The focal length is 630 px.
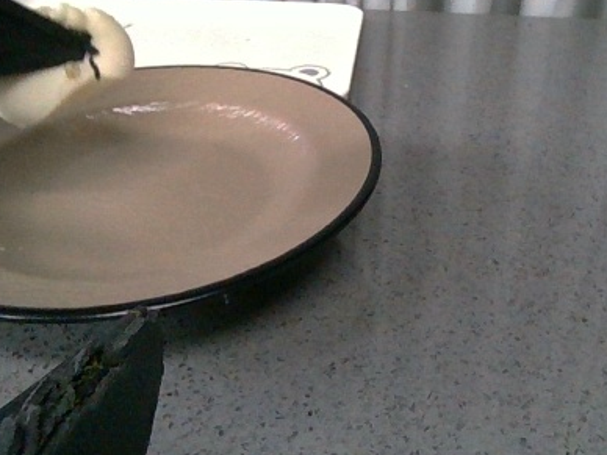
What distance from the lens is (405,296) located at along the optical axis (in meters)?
0.279

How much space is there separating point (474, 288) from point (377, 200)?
0.285 ft

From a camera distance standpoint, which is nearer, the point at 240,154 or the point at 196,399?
the point at 196,399

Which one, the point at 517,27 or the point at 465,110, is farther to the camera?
the point at 517,27

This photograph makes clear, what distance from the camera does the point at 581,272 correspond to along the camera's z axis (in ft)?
0.949

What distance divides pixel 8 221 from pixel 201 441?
0.145 meters

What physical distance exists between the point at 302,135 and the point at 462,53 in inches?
11.88

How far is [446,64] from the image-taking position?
0.538 metres

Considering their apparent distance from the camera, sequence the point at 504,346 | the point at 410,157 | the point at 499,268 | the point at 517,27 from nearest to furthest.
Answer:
the point at 504,346 → the point at 499,268 → the point at 410,157 → the point at 517,27

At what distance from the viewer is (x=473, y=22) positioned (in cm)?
64.5

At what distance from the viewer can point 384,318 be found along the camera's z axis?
267 mm

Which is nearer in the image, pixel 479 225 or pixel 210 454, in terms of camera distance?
pixel 210 454

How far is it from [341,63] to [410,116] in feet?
0.362

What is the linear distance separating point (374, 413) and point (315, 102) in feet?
0.589

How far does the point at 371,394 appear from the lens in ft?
0.763

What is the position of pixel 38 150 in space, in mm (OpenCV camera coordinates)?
(-139, -41, 336)

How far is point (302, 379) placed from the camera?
24.0 centimetres

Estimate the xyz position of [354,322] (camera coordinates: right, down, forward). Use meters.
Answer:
(0.022, 0.040, 0.266)

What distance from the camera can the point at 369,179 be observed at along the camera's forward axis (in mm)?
267

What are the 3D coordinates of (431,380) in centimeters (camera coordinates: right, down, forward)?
(4.9, 5.8, 23.7)

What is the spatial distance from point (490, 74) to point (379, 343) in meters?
0.344

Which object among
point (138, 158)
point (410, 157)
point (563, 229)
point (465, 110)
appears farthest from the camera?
point (465, 110)

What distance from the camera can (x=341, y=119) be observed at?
1.056 ft
